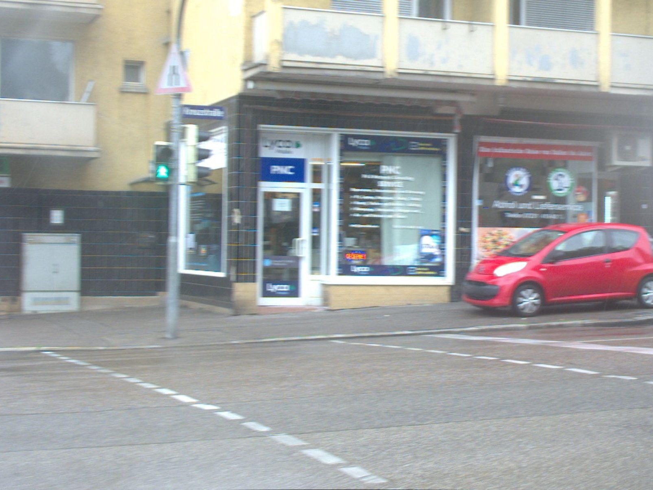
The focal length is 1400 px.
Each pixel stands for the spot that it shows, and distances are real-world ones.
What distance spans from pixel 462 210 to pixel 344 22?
4472mm

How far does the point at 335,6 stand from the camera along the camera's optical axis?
2434 cm

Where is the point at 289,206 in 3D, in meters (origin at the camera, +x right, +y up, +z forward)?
(-0.66, 0.70, 25.01)

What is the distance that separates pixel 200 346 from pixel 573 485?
12.3 metres

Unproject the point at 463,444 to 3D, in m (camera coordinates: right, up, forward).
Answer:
(0.92, -1.33, 9.39)

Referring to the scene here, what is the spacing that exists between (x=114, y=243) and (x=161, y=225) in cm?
106

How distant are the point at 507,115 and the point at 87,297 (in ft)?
31.3

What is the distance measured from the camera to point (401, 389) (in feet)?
41.3

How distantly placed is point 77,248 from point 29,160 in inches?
80.6

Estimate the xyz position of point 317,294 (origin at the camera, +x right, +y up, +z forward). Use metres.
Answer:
(-0.16, -0.88, 25.18)

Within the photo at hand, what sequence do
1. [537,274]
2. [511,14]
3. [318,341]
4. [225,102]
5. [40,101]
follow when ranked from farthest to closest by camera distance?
[40,101] → [225,102] → [511,14] → [537,274] → [318,341]

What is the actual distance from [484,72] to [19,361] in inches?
394

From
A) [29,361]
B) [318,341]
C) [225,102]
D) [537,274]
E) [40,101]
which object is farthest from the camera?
[40,101]

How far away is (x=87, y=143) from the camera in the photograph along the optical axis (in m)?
28.1

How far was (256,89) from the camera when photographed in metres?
23.9

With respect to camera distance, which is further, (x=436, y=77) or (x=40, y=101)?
(x=40, y=101)

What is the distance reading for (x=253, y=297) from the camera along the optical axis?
24.3m

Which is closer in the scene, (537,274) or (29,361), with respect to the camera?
(29,361)

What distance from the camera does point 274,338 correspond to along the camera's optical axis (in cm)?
2033

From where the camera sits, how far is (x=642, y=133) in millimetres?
26396

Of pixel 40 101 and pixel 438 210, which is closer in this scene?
pixel 438 210

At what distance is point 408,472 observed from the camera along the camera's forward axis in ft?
27.9

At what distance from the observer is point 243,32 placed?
2466 cm
